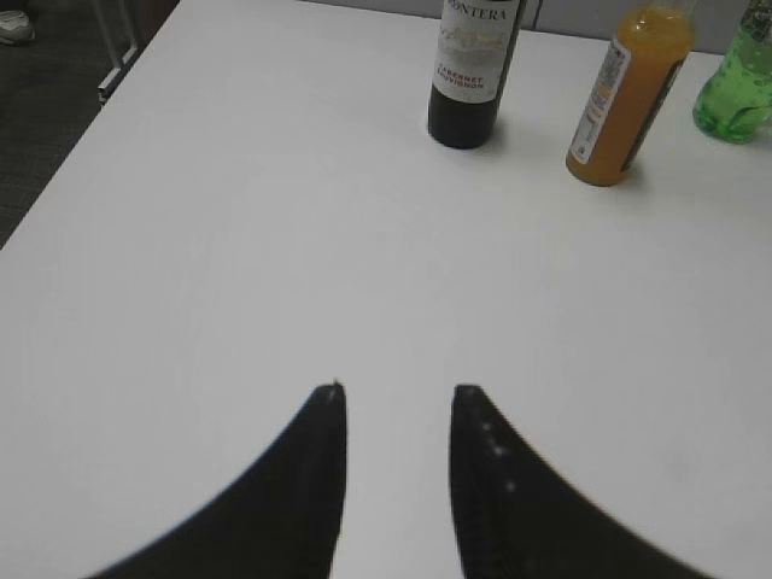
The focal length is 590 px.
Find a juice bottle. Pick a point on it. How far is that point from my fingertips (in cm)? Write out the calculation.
Where the fingertips would meet: pixel (400, 432), depth ≈ 12.0 cm
Juice bottle: pixel (627, 97), depth ≈ 45.1 cm
Ahead = object depth - fingertip depth = 45.1 - 12.0 = 33.1 cm
Right of the fingertips ≈ 17.8 cm
Down from the fingertips ≈ -16.5 cm
Total distance = √(ahead² + right² + down²) = √(33.1² + 17.8² + (-16.5)²) = 41.0 cm
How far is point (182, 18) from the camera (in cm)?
66.9
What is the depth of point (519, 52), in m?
0.647
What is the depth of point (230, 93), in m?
0.582
